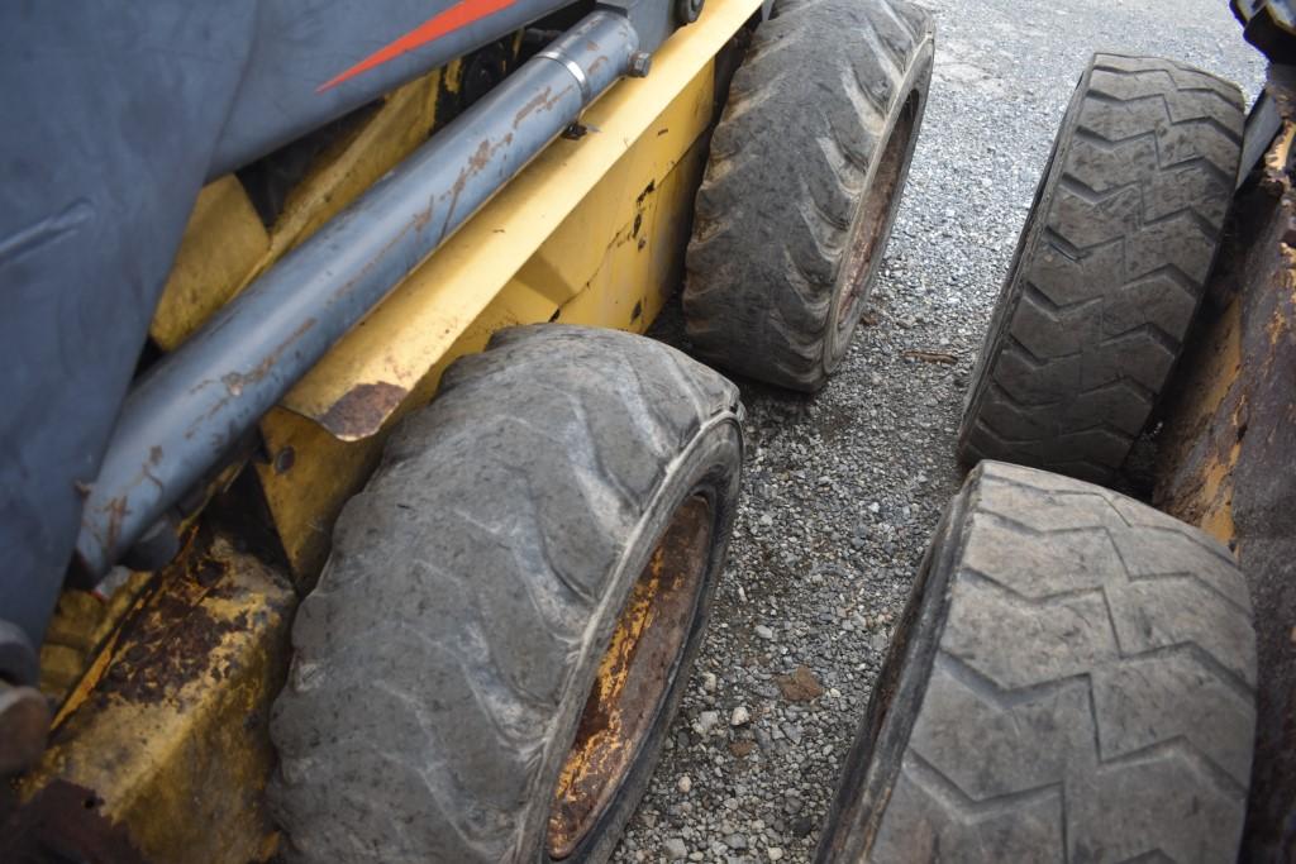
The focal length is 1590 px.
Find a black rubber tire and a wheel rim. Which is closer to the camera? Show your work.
Black rubber tire: pixel (1108, 268), depth ≈ 217.9 cm
Wheel rim: pixel (873, 220), depth ≈ 282.9 cm
Compare the depths: 217.9 < 282.9
Closer to the camera: black rubber tire
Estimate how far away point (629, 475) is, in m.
1.585
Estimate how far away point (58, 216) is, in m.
1.253
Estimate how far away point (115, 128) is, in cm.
127.2
